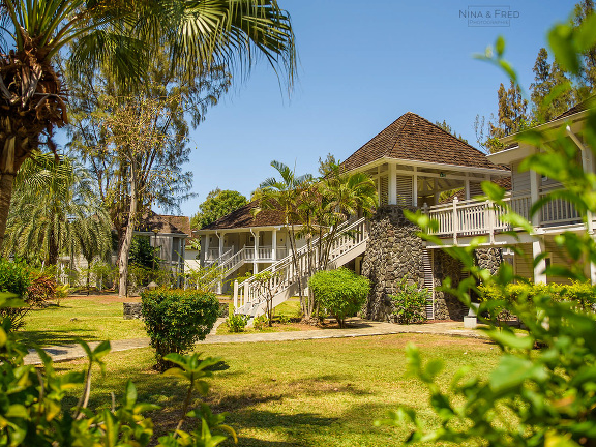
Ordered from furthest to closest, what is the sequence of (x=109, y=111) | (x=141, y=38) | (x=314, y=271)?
1. (x=109, y=111)
2. (x=314, y=271)
3. (x=141, y=38)

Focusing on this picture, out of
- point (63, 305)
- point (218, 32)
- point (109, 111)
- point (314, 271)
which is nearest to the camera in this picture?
point (218, 32)

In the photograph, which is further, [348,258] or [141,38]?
[348,258]

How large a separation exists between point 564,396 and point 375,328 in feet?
46.2

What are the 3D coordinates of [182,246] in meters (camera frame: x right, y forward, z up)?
(-11.09, 44.20, -2.24)

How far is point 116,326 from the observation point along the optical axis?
46.7 feet

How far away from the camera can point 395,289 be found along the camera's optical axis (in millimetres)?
16080

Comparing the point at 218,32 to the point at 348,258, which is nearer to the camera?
the point at 218,32

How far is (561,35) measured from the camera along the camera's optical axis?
79 centimetres

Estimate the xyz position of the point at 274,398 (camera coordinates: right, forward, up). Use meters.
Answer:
(-0.32, 6.28, -2.37)

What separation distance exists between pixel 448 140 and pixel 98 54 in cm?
1497

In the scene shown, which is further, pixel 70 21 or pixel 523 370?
pixel 70 21

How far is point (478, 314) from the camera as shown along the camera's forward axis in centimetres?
118

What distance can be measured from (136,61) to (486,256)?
14802 mm

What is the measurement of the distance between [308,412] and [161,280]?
17098 mm

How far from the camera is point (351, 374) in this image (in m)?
7.95

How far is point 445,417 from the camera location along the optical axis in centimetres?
107

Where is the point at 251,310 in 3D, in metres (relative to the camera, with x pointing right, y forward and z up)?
(-1.55, 15.52, -2.93)

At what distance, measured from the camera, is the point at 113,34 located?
22.0 feet

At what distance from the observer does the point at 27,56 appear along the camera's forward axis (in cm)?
574

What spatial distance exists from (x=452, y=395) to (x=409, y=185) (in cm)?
1165

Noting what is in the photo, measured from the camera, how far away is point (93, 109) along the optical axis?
3006 centimetres

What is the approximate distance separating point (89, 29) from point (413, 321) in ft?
42.9
